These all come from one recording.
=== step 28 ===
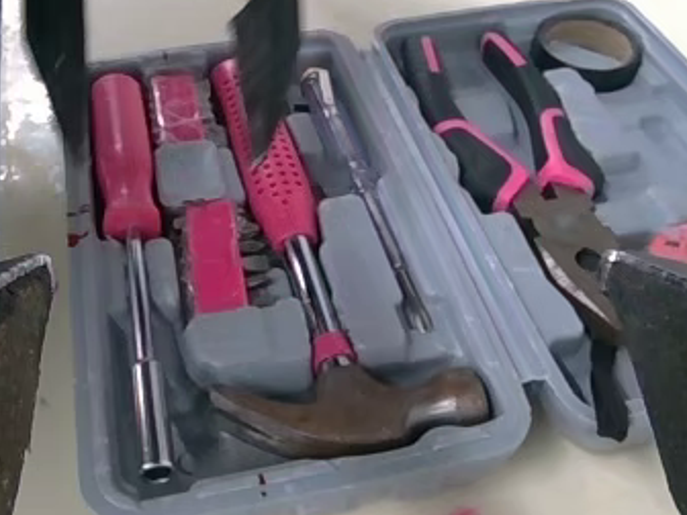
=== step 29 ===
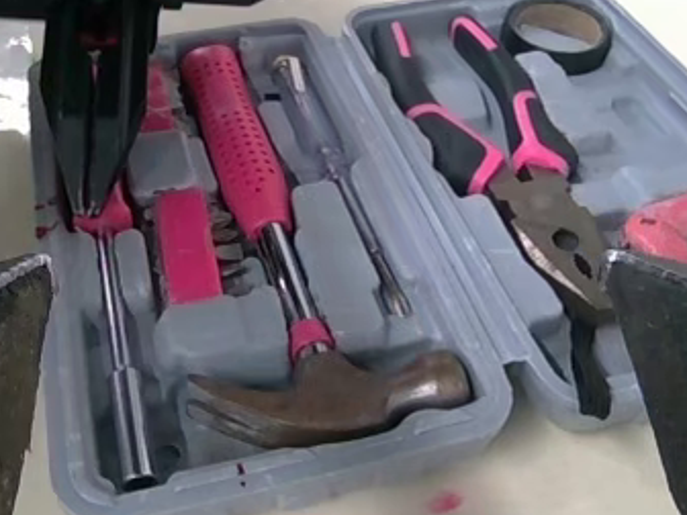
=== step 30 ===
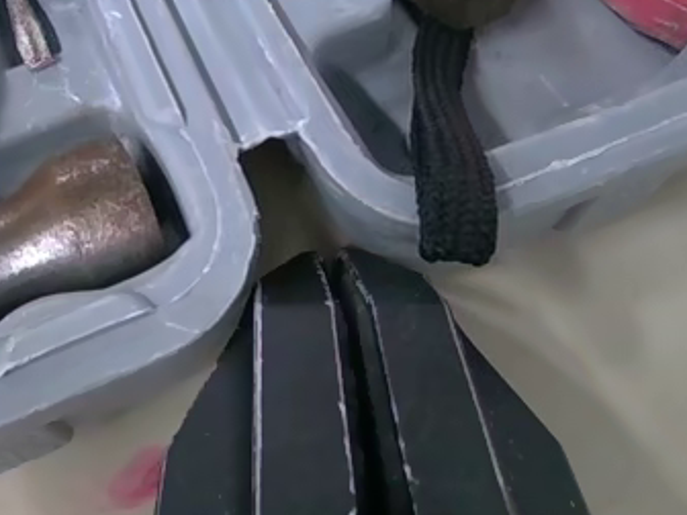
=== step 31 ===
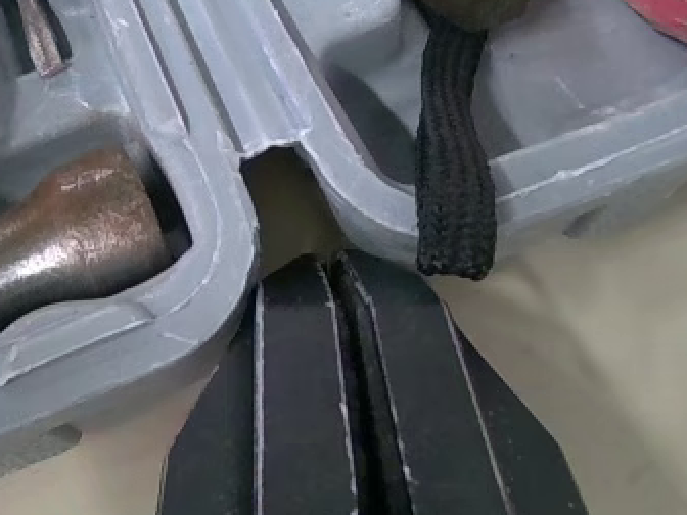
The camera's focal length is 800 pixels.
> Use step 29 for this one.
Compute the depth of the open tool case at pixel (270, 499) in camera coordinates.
Approximately 0.204 meters.
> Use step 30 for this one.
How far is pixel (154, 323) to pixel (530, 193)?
Approximately 0.044 meters.
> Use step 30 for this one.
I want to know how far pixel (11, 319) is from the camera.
Approximately 0.081 meters.
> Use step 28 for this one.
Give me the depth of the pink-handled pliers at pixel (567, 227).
Approximately 0.270 meters.
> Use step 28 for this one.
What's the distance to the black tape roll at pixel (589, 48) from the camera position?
Approximately 0.343 meters.
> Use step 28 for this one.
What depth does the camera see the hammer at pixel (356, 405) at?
Approximately 0.222 meters.
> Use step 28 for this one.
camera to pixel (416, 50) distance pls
Approximately 0.330 meters.
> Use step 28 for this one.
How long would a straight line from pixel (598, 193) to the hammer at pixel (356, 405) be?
Approximately 0.124 meters.
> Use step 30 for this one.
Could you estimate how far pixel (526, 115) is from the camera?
Approximately 0.108 meters.
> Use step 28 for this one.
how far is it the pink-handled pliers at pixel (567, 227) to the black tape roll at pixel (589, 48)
Approximately 0.110 meters.
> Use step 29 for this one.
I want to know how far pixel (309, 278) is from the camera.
Approximately 0.248 meters.
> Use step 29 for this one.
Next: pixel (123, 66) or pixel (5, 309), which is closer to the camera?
Pixel (5, 309).
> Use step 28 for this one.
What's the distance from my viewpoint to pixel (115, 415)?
Approximately 0.223 meters.
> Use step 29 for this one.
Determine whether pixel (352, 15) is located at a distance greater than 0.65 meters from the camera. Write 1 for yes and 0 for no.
0
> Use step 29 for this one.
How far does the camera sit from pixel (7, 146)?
Approximately 0.302 meters.
